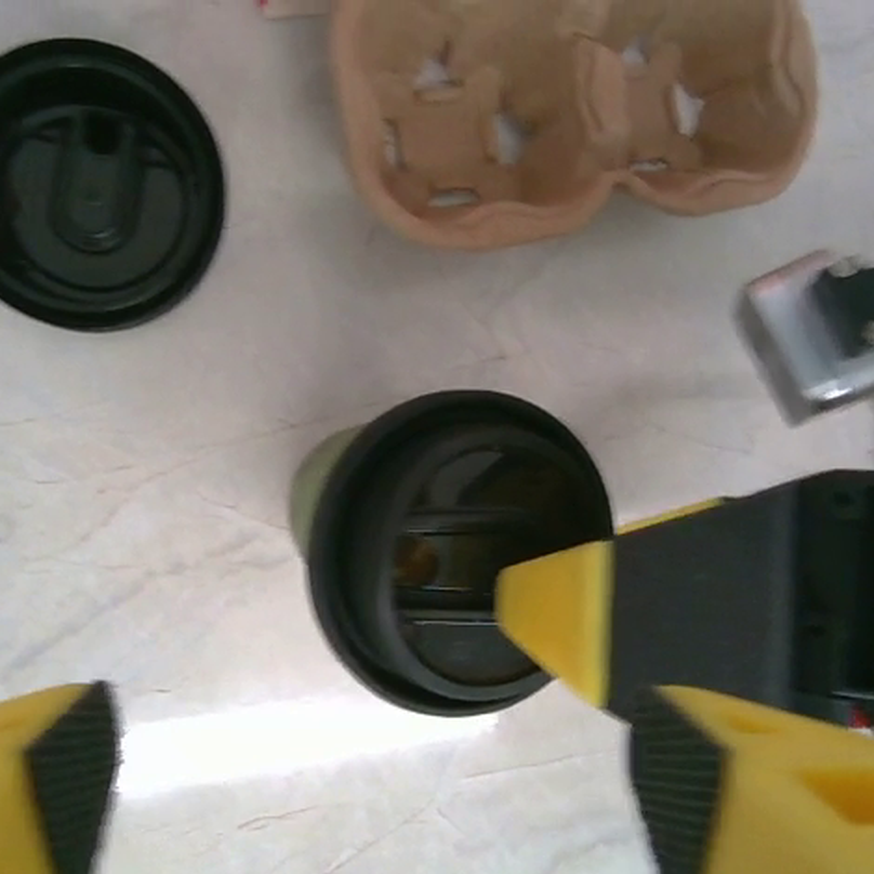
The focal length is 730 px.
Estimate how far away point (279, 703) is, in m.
0.297
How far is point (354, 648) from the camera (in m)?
0.185
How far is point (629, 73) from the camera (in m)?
0.326
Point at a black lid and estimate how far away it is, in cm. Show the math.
Pixel: (79, 186)
Endpoints: (79, 39), (79, 328)
Size in the image = 328 - 39 = 289 px
Physical size ≈ 8.9 cm
Distance = focal length · physical size / size in the image = 730 · 8.9 / 289 = 22.5 cm
